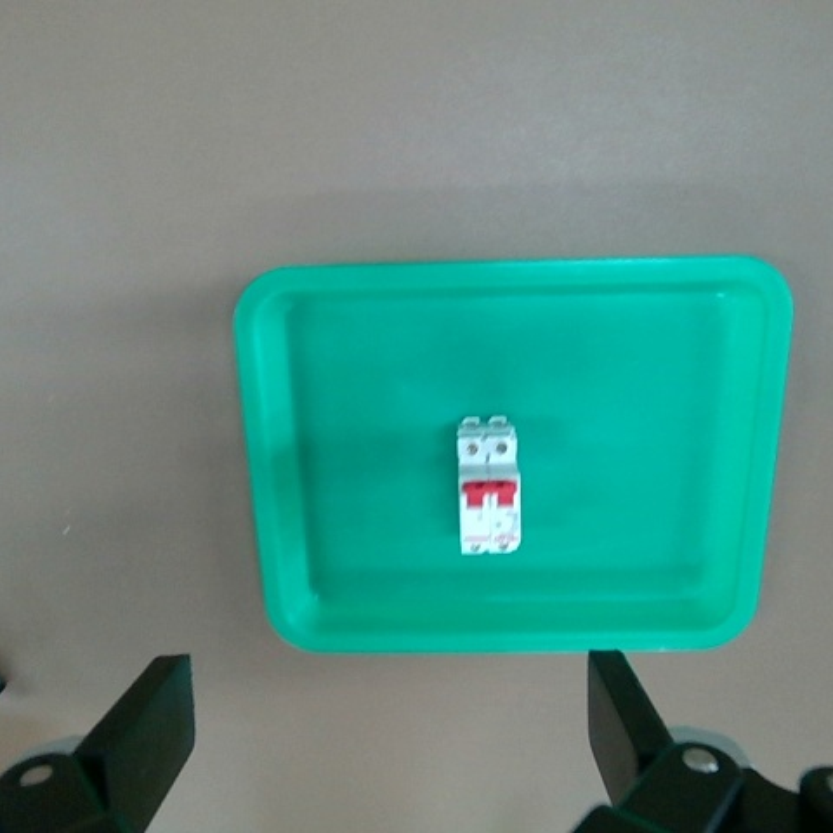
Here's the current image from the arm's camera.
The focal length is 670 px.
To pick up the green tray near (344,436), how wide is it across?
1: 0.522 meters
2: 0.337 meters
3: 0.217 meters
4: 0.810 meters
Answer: 2
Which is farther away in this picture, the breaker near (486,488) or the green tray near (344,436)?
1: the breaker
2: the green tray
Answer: 2
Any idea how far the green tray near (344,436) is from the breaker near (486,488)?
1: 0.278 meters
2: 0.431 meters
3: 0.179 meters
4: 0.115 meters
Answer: 4
